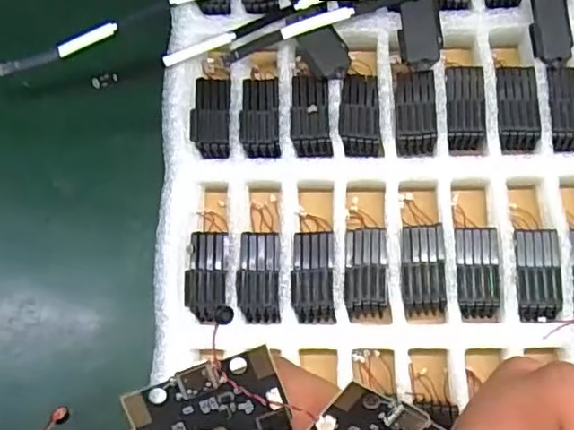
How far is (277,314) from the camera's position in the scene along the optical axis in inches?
10.45

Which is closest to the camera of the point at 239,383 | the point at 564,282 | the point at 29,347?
the point at 239,383

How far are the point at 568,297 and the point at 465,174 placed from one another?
72 millimetres

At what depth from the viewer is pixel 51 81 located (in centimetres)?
37.3

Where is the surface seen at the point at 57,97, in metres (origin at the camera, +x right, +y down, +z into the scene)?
(-0.140, -0.072, 0.369)

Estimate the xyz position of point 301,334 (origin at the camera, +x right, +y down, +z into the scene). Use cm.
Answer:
(0.7, 5.3, 26.2)

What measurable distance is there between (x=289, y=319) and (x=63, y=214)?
0.161 meters

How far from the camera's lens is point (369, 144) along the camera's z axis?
28.1cm

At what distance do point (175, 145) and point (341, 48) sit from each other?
0.095m

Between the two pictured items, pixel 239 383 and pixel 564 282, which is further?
pixel 564 282

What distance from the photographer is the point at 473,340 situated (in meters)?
0.256

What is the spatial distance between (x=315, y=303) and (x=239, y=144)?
8.5 cm

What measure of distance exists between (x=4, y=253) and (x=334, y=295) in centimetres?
20.0

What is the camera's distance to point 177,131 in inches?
11.44

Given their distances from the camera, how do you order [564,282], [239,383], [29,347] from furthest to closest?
[29,347]
[564,282]
[239,383]

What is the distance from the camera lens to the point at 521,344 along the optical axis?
251 mm

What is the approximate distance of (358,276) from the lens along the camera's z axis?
0.266 metres

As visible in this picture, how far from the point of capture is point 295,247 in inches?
10.77

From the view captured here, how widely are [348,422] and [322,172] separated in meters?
0.158

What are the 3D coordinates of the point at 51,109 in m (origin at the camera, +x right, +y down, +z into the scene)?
(-0.143, -0.064, 0.368)

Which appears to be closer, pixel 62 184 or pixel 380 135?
pixel 380 135

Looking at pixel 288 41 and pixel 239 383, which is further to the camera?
pixel 288 41

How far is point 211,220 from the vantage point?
29.3cm
